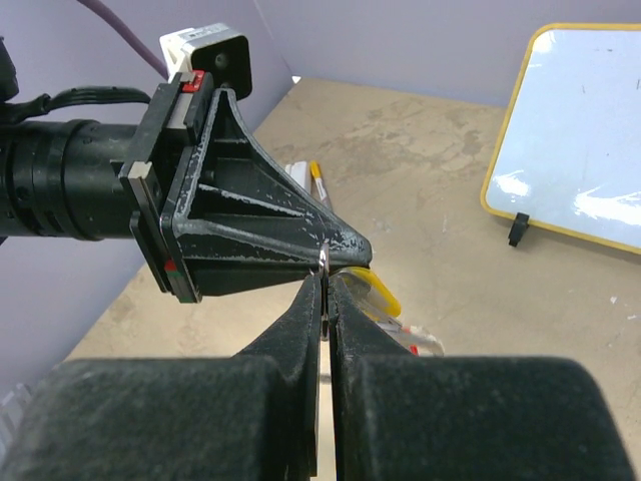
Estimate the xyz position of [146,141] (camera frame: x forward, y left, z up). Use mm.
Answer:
(159, 74, 42)

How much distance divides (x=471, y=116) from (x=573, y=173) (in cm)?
21.2

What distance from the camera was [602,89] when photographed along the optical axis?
15.58 inches

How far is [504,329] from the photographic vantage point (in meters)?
0.42

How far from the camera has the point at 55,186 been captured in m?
0.17

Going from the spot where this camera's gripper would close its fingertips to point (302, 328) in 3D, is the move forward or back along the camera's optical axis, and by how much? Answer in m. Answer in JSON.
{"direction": "back", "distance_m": 0.055}

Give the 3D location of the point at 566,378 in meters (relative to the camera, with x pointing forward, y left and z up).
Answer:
(0.033, -0.021, -0.011)

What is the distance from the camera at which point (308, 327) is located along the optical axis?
0.10 meters

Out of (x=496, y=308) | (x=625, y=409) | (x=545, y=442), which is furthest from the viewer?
(x=496, y=308)

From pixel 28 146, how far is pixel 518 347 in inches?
16.83

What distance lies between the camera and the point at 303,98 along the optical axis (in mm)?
757

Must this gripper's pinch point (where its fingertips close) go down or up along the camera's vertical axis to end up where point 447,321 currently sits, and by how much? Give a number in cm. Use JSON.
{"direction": "down", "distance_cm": 6.9}

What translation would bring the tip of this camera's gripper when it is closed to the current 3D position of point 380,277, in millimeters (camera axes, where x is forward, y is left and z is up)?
(351, -68, -24)

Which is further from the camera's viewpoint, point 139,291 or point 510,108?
point 139,291

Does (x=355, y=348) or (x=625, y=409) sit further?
(x=625, y=409)

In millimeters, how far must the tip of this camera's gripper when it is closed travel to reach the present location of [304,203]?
52

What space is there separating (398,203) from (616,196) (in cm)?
24.9

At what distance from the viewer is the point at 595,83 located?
399mm

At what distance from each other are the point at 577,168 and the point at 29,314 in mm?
761

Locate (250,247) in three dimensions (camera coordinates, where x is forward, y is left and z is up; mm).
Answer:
(162, 31, -1)

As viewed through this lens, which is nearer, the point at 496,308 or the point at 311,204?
the point at 311,204

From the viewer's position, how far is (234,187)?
0.610ft

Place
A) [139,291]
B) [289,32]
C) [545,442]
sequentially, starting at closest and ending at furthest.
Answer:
[545,442]
[139,291]
[289,32]

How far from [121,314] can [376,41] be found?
1.964 feet

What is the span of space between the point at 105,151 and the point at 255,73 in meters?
0.66

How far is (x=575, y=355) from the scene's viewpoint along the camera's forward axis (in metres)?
0.38

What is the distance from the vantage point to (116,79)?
1.885 ft
